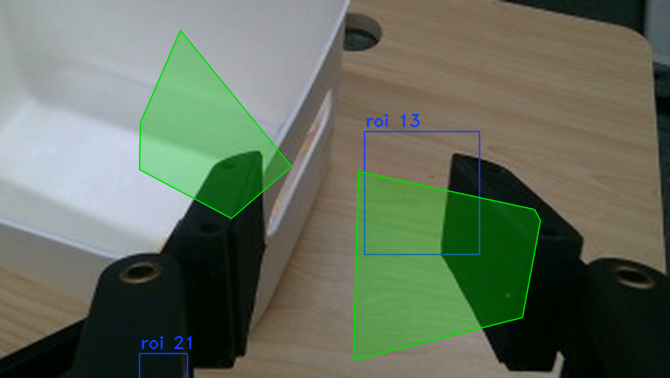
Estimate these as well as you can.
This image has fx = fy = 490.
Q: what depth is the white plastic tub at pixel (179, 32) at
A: Approx. 33.1 centimetres
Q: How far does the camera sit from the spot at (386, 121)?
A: Approx. 37.3 centimetres
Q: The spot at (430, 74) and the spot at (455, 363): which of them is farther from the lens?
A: The spot at (430, 74)
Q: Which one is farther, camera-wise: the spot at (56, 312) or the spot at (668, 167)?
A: The spot at (668, 167)
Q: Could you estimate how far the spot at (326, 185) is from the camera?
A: Approx. 34.0 centimetres
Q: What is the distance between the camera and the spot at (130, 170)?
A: Approx. 33.8 centimetres
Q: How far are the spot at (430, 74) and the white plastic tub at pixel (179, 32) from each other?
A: Approx. 20.1 centimetres
